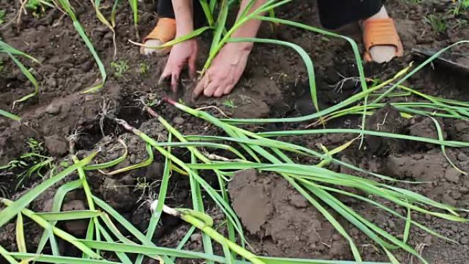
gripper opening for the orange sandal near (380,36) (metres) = 0.11
